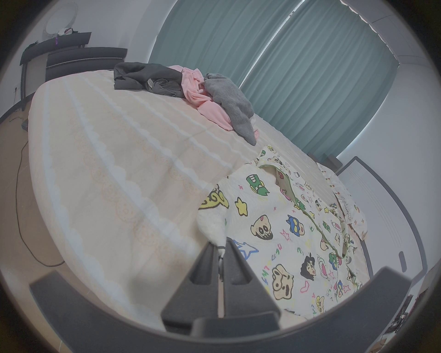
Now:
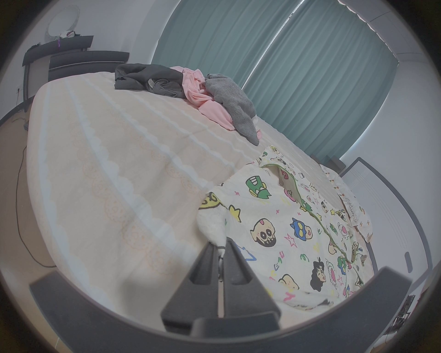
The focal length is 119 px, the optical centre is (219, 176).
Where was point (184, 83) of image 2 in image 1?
[183, 83]
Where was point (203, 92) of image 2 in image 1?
[202, 92]
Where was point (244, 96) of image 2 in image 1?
[242, 96]
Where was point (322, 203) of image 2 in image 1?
[316, 201]
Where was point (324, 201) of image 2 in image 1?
[319, 199]
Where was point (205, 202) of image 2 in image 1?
[205, 202]
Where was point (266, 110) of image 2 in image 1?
[264, 108]
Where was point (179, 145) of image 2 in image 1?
[180, 148]
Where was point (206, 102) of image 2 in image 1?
[205, 103]
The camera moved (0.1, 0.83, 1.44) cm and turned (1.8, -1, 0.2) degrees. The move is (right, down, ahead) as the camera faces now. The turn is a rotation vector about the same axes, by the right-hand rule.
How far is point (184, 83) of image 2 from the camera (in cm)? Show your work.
In image 1: (183, 83)
Lens distortion: too large to triangulate
Depth ≈ 34.0 cm
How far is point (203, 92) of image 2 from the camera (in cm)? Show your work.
In image 1: (202, 92)
Lens distortion: too large to triangulate
Depth ≈ 34.8 cm
